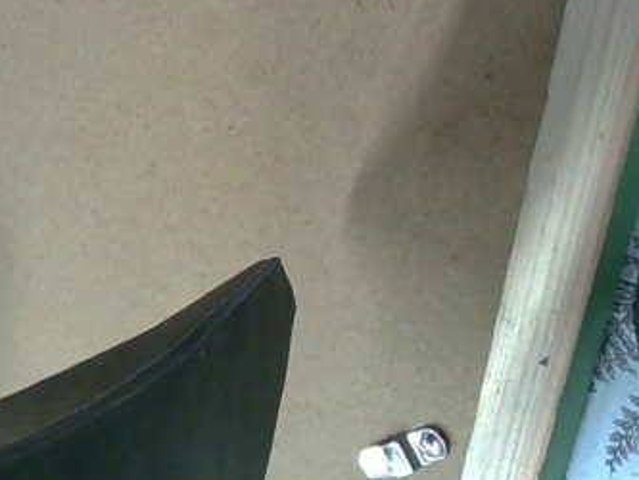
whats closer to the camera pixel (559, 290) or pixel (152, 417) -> I'd say pixel (152, 417).
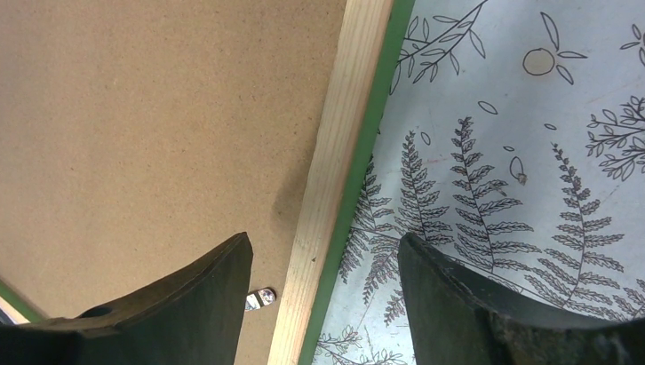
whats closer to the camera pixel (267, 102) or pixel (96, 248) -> I'd say pixel (267, 102).
